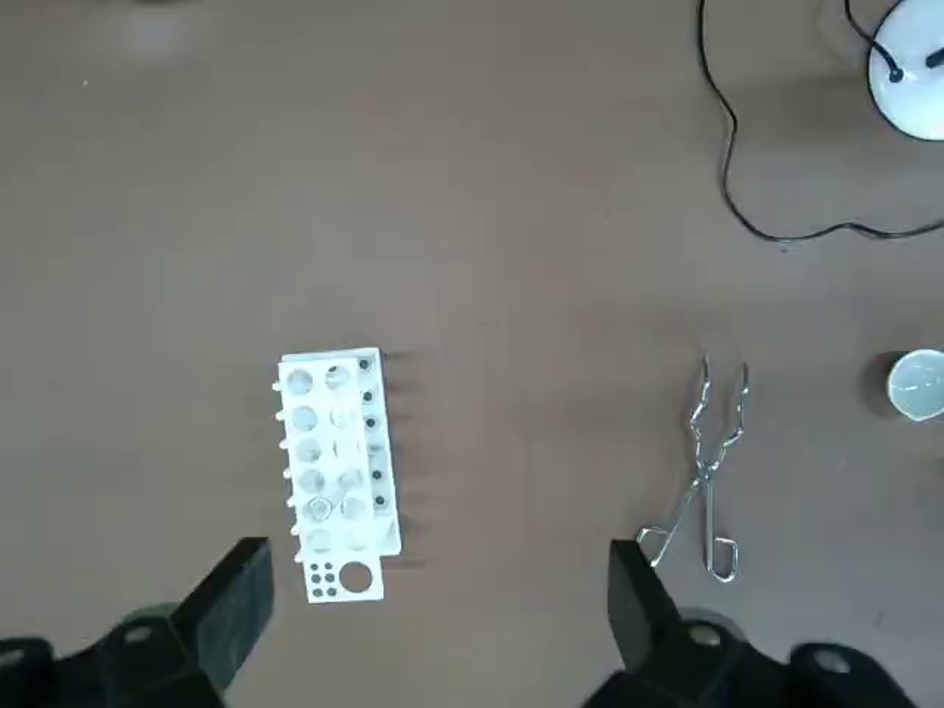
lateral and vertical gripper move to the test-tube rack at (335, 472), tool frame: Left 12 cm / down 9 cm.
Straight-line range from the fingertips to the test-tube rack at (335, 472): 37 cm.
